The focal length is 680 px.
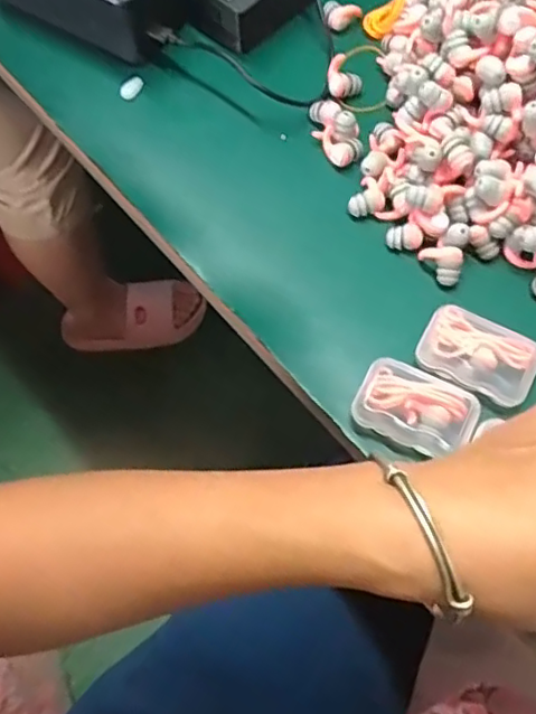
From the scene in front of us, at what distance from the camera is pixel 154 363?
4.073ft

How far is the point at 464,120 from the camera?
0.364 metres

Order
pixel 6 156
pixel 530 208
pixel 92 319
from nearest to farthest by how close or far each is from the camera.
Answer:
1. pixel 530 208
2. pixel 6 156
3. pixel 92 319

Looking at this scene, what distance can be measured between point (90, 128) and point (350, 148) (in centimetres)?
15.6

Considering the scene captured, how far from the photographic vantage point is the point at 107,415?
1.233 metres

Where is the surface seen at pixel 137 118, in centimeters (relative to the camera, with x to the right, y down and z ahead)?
(-7.9, -14.5, 40.9)

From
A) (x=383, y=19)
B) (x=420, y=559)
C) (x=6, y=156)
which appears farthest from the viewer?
(x=6, y=156)

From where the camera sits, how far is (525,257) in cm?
36.0

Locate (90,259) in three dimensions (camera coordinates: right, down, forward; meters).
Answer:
(-0.239, -0.131, 0.912)

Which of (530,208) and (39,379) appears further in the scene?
(39,379)

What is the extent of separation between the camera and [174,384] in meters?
1.272

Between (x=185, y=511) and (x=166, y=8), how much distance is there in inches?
12.33

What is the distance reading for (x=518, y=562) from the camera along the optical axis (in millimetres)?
225

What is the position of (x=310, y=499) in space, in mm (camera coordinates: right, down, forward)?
(15, 50, 240)

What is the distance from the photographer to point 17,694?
27.40 inches

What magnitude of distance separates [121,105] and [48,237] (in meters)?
0.460

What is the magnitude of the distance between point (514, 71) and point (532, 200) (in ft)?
0.224

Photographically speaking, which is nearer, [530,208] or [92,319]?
[530,208]

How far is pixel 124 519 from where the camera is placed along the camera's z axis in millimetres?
243

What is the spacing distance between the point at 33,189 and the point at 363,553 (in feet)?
2.171

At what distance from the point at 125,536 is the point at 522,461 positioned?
0.468 ft

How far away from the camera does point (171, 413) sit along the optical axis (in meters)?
1.291

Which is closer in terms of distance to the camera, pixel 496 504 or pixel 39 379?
pixel 496 504
